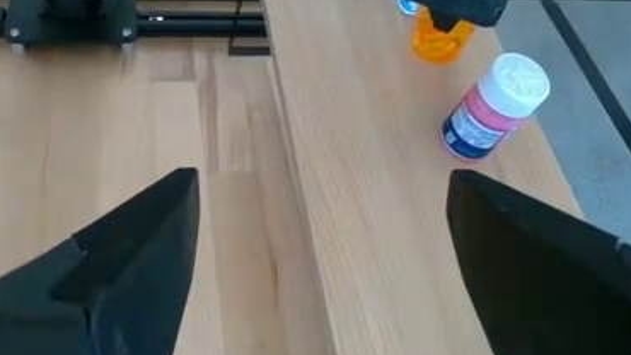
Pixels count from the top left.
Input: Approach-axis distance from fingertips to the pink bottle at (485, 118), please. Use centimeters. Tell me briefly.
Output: The pink bottle at (485, 118): 23.3 cm.
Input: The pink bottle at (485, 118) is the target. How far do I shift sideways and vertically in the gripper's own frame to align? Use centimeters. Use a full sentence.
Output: It's 13.0 cm right and 7.8 cm down in the gripper's frame.
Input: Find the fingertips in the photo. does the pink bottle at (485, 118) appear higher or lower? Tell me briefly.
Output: In the photo, the pink bottle at (485, 118) appears higher than the fingertips.
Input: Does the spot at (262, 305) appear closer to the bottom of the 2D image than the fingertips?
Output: Yes.
